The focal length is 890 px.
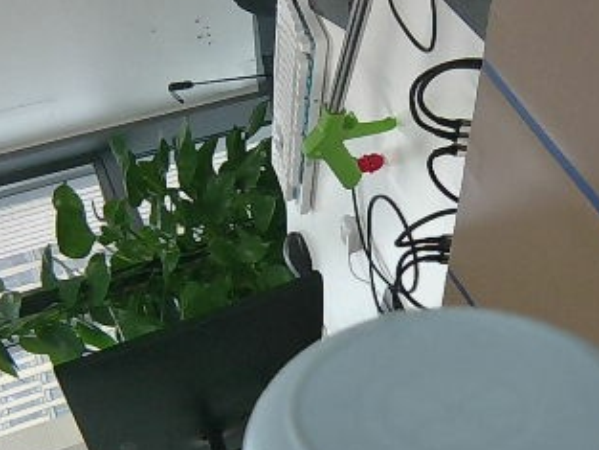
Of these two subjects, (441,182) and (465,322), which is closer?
(465,322)

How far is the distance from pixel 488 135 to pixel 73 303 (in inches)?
98.59

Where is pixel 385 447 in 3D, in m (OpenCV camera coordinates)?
(0.011, 0.028, 0.110)

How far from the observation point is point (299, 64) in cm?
127.0

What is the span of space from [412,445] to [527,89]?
531 mm

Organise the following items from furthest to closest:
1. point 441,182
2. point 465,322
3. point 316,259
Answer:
point 316,259, point 441,182, point 465,322

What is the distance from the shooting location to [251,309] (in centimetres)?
103.1

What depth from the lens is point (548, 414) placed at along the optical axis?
0.366 feet

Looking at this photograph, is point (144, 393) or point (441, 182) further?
point (144, 393)

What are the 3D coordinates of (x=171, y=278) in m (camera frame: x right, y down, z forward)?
(-0.431, 0.182, 3.060)

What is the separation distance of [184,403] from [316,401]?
102.5 centimetres

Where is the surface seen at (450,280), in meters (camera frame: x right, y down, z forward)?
(0.144, 0.053, 0.840)

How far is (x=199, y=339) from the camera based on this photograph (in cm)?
103.0

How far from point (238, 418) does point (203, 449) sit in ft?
0.259

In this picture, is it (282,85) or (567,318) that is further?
(282,85)

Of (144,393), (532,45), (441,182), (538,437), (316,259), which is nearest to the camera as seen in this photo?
(538,437)

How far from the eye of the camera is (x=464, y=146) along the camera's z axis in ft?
2.673

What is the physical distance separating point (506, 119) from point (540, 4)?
107mm

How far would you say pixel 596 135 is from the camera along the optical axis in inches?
21.40

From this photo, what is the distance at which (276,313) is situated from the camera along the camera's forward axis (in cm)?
105.5

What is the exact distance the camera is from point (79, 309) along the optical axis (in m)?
3.016

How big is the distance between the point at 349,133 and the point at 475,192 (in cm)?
31.3

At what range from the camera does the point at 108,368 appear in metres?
0.997
